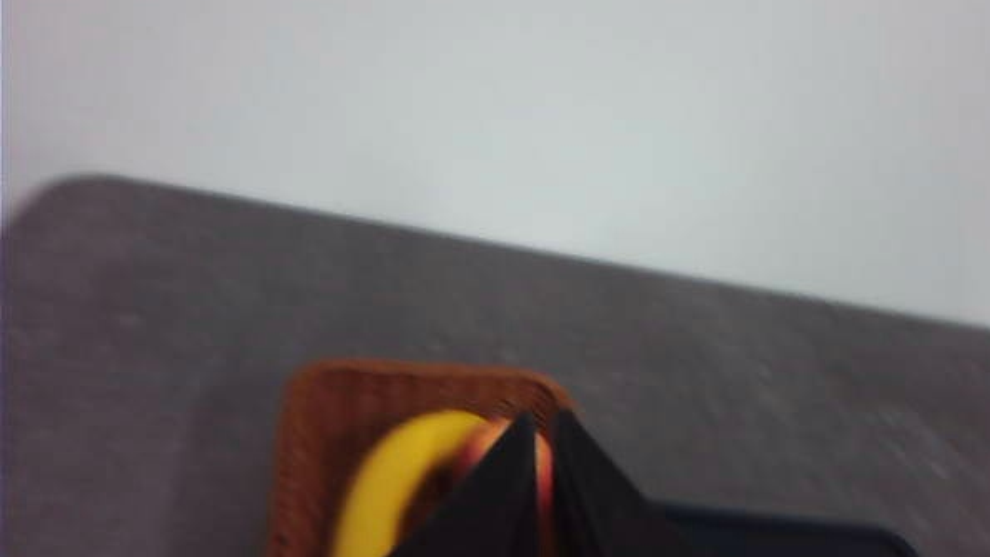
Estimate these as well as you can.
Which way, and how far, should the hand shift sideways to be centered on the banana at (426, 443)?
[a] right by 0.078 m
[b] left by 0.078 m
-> [b] left by 0.078 m
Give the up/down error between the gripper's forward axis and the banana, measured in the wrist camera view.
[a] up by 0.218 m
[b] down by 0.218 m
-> [b] down by 0.218 m
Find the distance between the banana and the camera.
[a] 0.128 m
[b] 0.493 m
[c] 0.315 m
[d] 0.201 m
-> [b] 0.493 m
